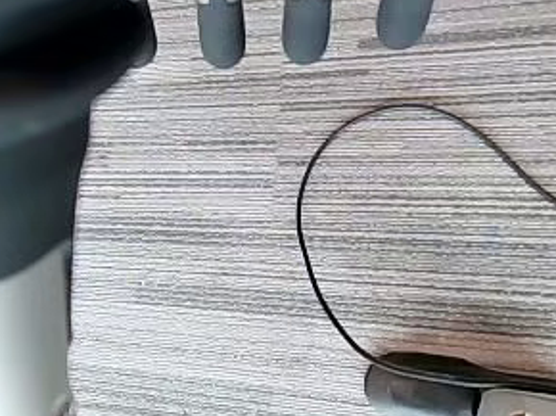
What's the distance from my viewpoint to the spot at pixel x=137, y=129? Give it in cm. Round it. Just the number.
71
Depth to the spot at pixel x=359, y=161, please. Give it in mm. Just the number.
649
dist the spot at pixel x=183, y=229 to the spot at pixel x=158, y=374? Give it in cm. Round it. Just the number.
17
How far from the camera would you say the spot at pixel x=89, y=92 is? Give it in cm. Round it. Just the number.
6
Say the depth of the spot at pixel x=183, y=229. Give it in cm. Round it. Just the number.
69
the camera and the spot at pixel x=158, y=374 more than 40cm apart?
yes
